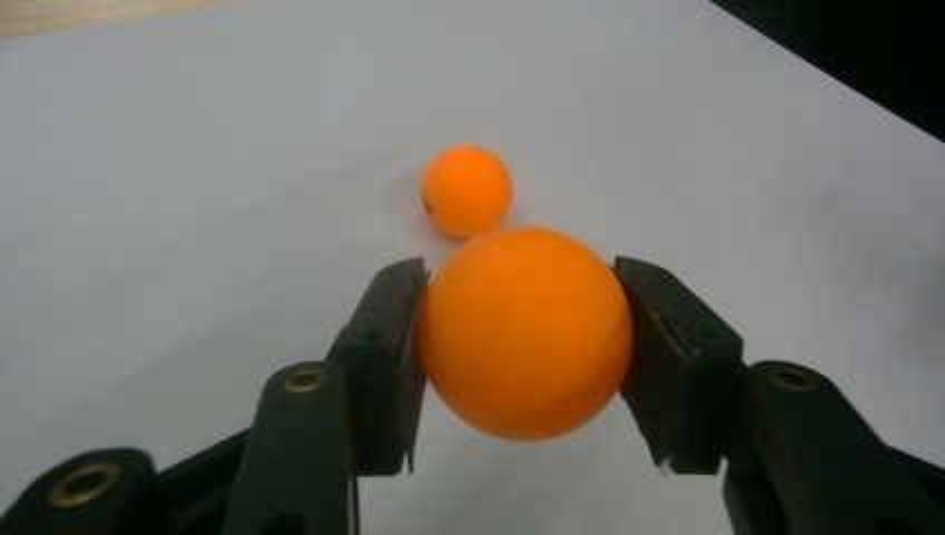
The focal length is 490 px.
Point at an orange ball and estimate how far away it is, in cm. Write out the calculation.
Pixel: (466, 181)
Opposite edges: (424, 191), (511, 191)
Size in pixels = 511 - 424 = 87 px
Actual size ≈ 3.7 cm
Distance = focal length · actual size / size in pixels = 490 · 3.7 / 87 = 20.8 cm
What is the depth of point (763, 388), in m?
0.06
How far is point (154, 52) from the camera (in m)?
0.25
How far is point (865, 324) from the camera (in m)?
0.25
